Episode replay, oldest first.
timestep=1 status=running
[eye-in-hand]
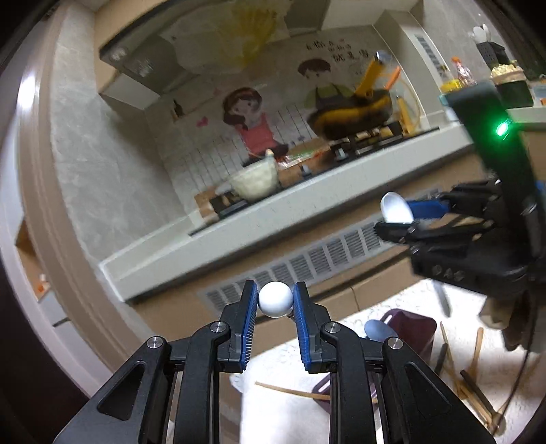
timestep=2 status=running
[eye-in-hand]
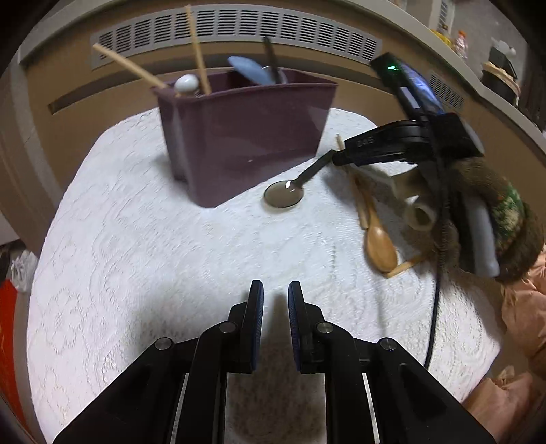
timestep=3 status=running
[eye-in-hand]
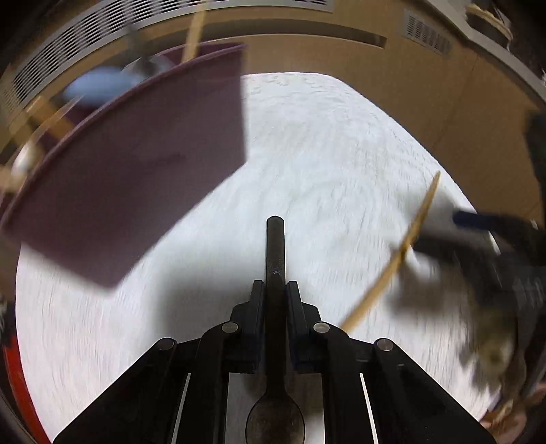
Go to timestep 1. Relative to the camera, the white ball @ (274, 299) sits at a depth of 10.9 cm.
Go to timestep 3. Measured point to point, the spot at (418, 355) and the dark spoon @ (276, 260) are 12.8 cm apart.
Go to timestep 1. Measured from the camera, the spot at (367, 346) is 6.7 cm away.
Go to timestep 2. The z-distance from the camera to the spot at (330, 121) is 36.3 cm.
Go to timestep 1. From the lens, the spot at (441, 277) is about 8.5 cm away.
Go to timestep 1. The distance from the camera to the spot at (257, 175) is 41.8 cm.
